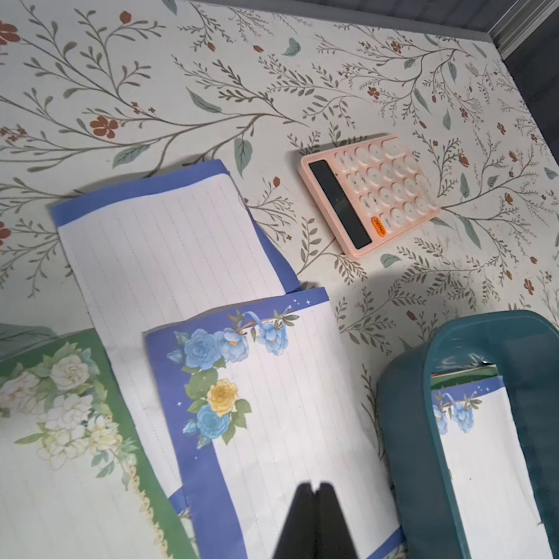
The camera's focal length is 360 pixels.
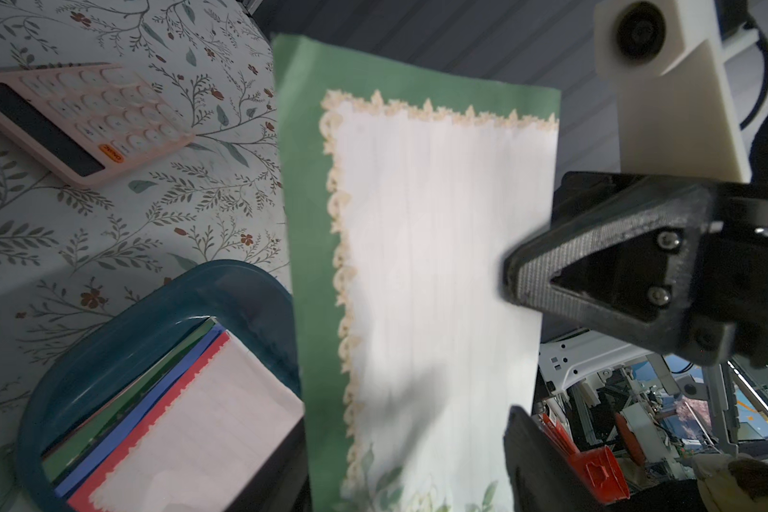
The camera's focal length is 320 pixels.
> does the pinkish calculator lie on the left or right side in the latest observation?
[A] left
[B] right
[A]
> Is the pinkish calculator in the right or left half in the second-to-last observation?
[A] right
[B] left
[A]
